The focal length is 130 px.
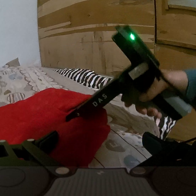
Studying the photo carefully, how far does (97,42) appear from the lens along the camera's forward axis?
931 millimetres

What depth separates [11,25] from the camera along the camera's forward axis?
3.519 ft

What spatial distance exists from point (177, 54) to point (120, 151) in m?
0.674

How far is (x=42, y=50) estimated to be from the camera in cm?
143.3

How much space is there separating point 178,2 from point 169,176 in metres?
0.824

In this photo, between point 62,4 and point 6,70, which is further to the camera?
point 62,4

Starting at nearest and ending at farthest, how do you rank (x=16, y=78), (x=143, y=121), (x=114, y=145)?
1. (x=114, y=145)
2. (x=143, y=121)
3. (x=16, y=78)

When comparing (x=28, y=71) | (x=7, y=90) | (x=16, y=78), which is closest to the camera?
(x=7, y=90)

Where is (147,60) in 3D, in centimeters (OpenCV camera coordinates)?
(6.4, -4.9, 15.8)

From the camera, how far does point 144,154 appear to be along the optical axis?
0.214m

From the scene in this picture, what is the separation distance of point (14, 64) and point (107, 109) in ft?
3.698

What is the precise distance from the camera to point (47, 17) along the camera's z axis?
46.13 inches

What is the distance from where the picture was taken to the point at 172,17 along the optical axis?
549 mm

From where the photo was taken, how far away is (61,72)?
0.876 meters

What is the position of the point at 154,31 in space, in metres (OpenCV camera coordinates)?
(0.336, -0.395, 0.653)

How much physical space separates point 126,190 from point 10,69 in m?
0.891

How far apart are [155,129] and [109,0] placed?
874 mm

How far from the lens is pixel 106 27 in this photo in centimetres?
83.6

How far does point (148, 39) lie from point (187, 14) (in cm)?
30.3

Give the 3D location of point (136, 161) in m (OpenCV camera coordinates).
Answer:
(0.067, 0.111, 0.202)

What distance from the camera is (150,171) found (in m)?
0.054

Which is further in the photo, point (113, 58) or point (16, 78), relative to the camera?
point (113, 58)

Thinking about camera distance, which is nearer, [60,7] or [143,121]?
[143,121]
